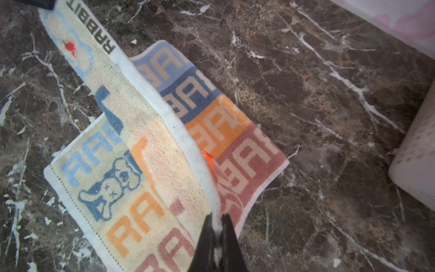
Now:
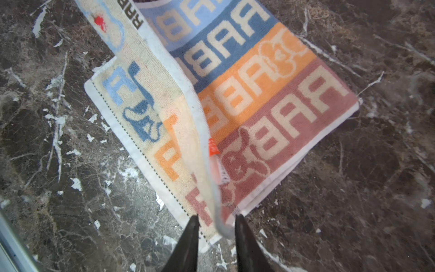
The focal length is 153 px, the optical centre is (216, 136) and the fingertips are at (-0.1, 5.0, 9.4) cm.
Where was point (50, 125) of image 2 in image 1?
[10, 210]
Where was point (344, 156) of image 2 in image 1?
[269, 223]
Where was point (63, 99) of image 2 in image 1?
[23, 184]
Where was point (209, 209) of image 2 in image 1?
out of view
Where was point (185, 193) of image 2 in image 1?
[133, 269]
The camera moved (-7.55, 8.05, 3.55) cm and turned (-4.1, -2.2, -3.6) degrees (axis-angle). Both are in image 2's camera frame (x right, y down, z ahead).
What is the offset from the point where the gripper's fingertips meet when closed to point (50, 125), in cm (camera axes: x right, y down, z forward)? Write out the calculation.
Same point in image 1: (10, 210)
Lens distortion: small, but non-square pixels can throw off triangulation
Estimated depth ≈ 20.6 cm
Right of the camera ≈ -22.5 cm
Down from the camera ≈ -1.4 cm
Offset = (right, down, depth) − fingertips = (-22.5, -1.4, 20.6) − (-0.1, 5.0, 9.4) = (-22.4, -6.4, 11.2) cm
Between the fingers? no
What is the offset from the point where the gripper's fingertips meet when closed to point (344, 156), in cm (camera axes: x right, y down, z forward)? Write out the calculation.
Same point in image 1: (269, 223)
Lens distortion: small
With the camera's turn undone = (269, 223) rotated by (4.1, 2.2, 3.6) degrees = (268, 213)
Disparity in x = 268 − 344 = -76 px
Pixels from centre = 268 − 216 = 52 px
Depth = (focal length × move right − pixels from centre × move ahead) ÷ disparity = (153 × (-7.55) − 52 × 3.55) ÷ (-76) = (-1155.15 − 184.6) ÷ (-76) = -1339.75 ÷ (-76) = 17.6 cm
Right of the camera ≈ 14.8 cm
Down from the camera ≈ 2.1 cm
Offset = (right, down, depth) − fingertips = (14.8, 2.1, 17.6) − (-0.1, 5.0, 9.4) = (14.9, -2.9, 8.2) cm
Between the fingers? no
